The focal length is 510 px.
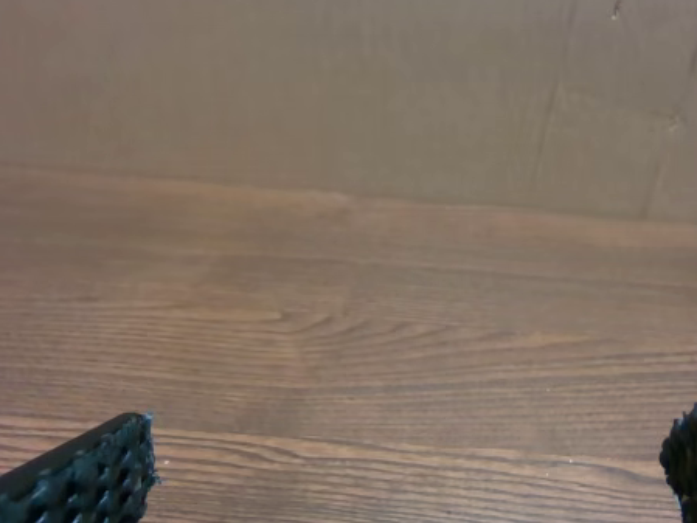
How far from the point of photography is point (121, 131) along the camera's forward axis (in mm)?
622

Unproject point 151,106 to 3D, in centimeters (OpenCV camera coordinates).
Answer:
(-22.5, -17.9, 60.5)

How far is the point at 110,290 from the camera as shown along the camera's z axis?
16.83 inches

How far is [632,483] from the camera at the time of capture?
27.1 centimetres

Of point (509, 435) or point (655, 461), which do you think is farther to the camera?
point (509, 435)

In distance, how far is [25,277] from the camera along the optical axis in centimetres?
44.3

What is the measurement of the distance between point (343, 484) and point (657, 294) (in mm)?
351

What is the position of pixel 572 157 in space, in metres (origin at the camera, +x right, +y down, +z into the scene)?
(0.265, -0.123, 0.575)

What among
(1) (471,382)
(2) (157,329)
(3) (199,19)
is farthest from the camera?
(3) (199,19)

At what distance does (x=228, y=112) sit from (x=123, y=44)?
12.9cm

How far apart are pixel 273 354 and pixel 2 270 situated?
258 mm

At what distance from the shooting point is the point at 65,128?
62.9 cm

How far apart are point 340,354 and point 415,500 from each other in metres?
0.124

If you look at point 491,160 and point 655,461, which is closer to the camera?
point 655,461

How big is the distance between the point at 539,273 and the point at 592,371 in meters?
0.137

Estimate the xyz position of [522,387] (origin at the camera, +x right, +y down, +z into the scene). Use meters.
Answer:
(0.121, 0.087, 0.339)

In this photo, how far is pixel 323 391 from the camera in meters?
0.333

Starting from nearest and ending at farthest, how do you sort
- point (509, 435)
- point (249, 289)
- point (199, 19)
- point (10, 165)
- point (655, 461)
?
point (655, 461)
point (509, 435)
point (249, 289)
point (199, 19)
point (10, 165)

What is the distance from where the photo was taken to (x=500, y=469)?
11.08 inches

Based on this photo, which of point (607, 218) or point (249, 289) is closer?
point (249, 289)

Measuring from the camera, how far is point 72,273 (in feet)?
1.474

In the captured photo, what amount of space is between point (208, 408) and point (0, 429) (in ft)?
0.371

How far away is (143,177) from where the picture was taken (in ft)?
2.110
